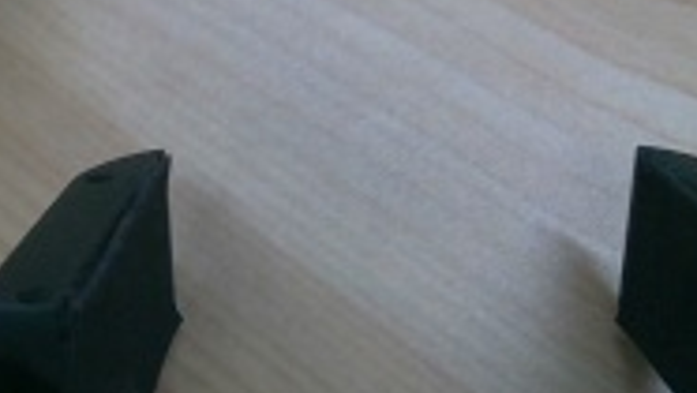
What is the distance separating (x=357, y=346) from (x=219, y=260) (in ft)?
0.074

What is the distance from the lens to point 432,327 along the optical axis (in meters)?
0.111

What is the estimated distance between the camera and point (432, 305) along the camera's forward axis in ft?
0.369

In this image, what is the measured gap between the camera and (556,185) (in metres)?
0.120

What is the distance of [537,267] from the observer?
11.5cm

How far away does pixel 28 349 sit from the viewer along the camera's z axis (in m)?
0.064

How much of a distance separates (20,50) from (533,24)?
82 mm

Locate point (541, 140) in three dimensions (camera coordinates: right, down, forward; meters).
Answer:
(0.029, -0.009, 0.122)

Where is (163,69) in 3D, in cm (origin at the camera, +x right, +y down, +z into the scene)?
(-2.9, -2.0, 12.5)

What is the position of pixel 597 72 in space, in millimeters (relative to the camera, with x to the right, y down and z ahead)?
(39, -19, 127)

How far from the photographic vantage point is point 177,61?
4.96 inches

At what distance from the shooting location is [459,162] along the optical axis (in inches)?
4.75

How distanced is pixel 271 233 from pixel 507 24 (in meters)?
0.051

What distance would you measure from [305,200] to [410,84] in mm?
25

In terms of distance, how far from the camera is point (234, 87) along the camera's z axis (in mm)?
124

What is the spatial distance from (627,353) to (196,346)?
5.7 cm

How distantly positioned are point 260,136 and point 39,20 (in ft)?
0.137

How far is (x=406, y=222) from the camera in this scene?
0.383 ft
